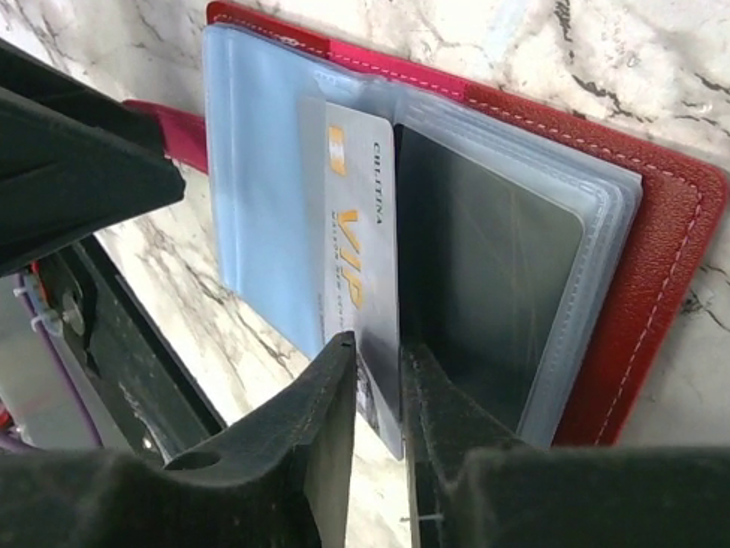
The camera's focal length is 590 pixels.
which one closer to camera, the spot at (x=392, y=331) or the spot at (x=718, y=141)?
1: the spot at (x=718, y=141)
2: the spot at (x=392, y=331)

1

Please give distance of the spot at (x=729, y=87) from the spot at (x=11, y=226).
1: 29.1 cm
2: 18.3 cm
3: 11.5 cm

2

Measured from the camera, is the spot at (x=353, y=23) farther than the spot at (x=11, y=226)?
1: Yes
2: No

2

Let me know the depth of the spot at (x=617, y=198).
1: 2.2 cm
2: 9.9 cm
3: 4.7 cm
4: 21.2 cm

2

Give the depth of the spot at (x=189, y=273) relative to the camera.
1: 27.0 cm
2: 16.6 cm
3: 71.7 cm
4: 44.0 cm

1

